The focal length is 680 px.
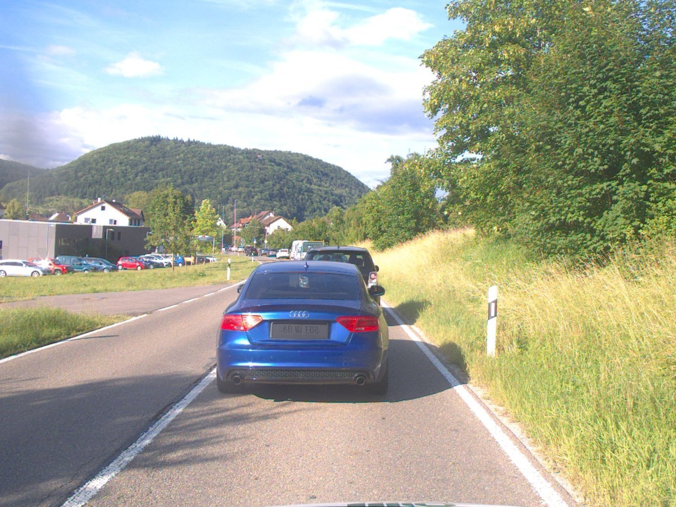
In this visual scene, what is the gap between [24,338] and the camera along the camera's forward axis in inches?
417

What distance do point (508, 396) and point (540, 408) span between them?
3.36ft

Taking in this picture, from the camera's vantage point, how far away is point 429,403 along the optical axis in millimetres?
6938

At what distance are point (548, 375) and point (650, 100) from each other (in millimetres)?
10419

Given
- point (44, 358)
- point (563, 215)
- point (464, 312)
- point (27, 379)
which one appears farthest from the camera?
point (563, 215)

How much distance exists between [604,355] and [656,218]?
8150mm

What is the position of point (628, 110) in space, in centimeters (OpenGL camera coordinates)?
(718, 338, -1658)

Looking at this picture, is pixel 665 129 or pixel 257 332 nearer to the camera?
pixel 257 332

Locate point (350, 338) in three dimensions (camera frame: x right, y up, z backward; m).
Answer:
(0.12, -0.77, -6.55)

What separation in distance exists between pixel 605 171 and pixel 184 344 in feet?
38.1

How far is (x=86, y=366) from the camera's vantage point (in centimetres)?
895

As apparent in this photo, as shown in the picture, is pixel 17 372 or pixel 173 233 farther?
pixel 173 233

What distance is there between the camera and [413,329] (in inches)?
536

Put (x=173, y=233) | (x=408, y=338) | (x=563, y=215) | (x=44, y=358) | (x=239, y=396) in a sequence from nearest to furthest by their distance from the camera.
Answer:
1. (x=239, y=396)
2. (x=44, y=358)
3. (x=408, y=338)
4. (x=563, y=215)
5. (x=173, y=233)

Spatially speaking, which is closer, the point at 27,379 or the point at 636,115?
the point at 27,379

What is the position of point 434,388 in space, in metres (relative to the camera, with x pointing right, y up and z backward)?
(1.08, -1.45, -7.66)

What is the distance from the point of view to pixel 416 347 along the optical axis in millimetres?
10918

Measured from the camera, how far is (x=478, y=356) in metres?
9.45

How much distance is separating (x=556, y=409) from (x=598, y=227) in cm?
1164

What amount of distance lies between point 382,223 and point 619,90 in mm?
47580

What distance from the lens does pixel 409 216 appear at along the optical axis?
56546 millimetres

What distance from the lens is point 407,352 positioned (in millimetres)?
10537

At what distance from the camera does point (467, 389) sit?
25.0 feet
